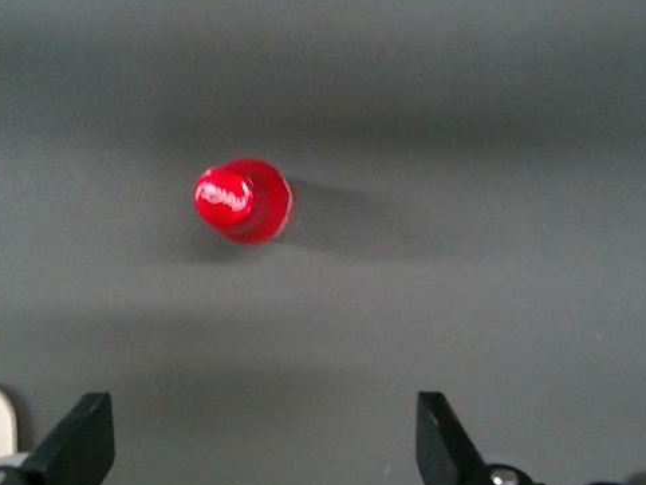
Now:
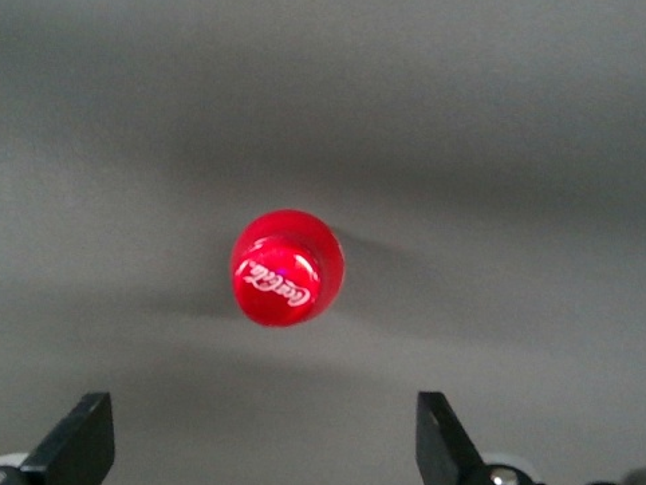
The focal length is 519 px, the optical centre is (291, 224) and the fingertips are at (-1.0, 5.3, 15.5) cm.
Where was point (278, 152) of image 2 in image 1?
[244, 121]
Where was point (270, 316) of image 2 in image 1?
[223, 223]
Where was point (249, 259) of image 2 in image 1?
[203, 182]
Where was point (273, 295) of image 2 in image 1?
[221, 205]
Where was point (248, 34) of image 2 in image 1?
[208, 27]
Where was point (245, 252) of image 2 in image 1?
[201, 178]
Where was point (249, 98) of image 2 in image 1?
[216, 80]
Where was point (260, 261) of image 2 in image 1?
[210, 182]
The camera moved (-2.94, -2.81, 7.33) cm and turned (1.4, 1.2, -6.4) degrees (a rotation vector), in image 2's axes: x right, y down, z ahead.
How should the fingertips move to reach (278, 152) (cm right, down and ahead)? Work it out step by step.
Same point in image 1: (244, 121)
Lens distortion: small
Without the rotation = (244, 121) rotated by (-1.4, -1.2, 6.4) degrees = (244, 129)
Disparity in x = 244 − 278 = -34 px
Pixels from centre = 244 − 291 = -47 px
Depth = (focal length × move right − pixels from centre × move ahead) ÷ disparity = (519 × (-2.94) − (-47) × 7.33) ÷ (-34) = (-1525.86 − (-344.51)) ÷ (-34) = -1181.35 ÷ (-34) = 34.7 cm
Right of the camera = (x − centre x) × depth ÷ focal length = (278 − 291) × 34.7 ÷ 519 = -0.9 cm
Down from the camera = (y − centre y) × depth ÷ focal length = (152 − 224) × 34.7 ÷ 519 = -4.8 cm
From the fingertips = (right, down, depth) − fingertips = (-0.9, -4.8, 34.7) − (-1.0, 5.3, 15.5) = (0.1, -10.1, 19.2) cm
Between the fingers? no
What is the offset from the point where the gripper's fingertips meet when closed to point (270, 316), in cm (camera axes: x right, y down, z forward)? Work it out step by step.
Same point in image 1: (223, 223)
Lens distortion: small
Without the rotation = (223, 223) rotated by (-1.4, -1.2, 6.4) degrees = (212, 227)
Disparity in y = 227 − 316 = -89 px
Pixels from centre = 227 − 224 = 3 px
Depth = (focal length × move down − pixels from centre × move ahead) ÷ disparity = (519 × (-2.81) − 3 × 7.33) ÷ (-89) = (-1458.39 − 21.99) ÷ (-89) = -1480.38 ÷ (-89) = 16.6 cm
Right of the camera = (x − centre x) × depth ÷ focal length = (270 − 291) × 16.6 ÷ 519 = -0.7 cm
Down from the camera = (y − centre y) × depth ÷ focal length = (316 − 224) × 16.6 ÷ 519 = 2.9 cm
From the fingertips = (right, down, depth) − fingertips = (-0.7, 2.9, 16.6) − (-1.0, 5.3, 15.5) = (0.3, -2.4, 1.1) cm
Between the fingers? no
